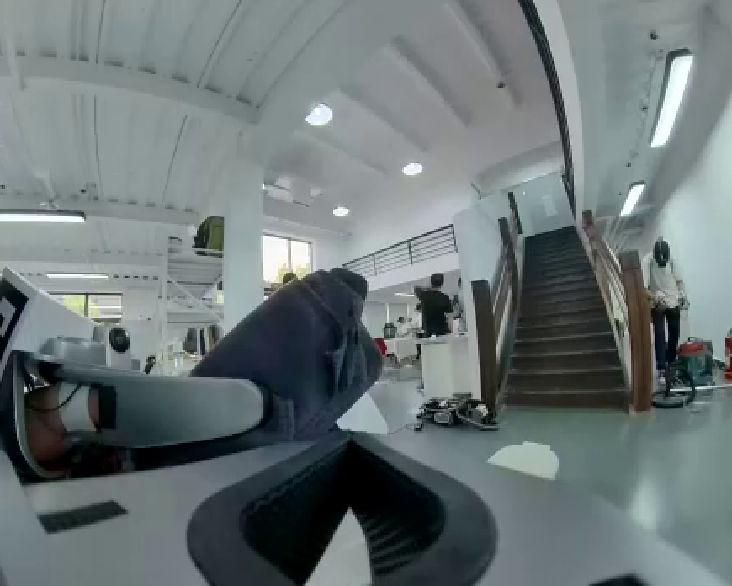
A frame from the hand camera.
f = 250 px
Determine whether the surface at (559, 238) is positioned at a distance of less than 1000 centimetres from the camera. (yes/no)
yes
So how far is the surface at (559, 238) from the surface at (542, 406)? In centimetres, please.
422.5 centimetres
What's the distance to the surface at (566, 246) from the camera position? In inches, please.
168.2 inches
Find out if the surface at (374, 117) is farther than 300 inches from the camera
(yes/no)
no
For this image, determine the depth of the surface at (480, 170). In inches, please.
246.6 inches
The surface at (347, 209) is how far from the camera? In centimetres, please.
841.7 centimetres
